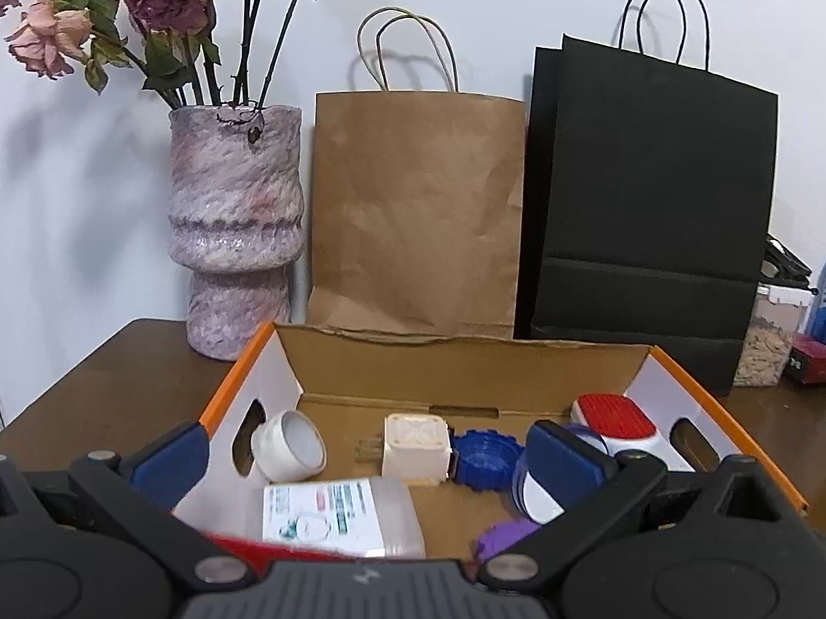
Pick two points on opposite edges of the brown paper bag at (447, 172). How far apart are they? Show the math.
Physical size ≈ 20.3 cm
Opposite edges: (313, 165), (522, 177)
Size in the image = √((522 − 313)² + (177 − 165)²) = 209 px
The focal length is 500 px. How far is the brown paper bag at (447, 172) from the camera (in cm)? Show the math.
Distance = focal length × physical size / size in the image = 500 × 20.3 / 209 = 48.6 cm
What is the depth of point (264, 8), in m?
0.459
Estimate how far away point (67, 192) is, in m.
0.542
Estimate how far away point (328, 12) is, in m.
0.457
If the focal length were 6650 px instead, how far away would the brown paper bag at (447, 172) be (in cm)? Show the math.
Distance = focal length × physical size / size in the image = 6650 × 20.3 / 209 = 645.9 cm
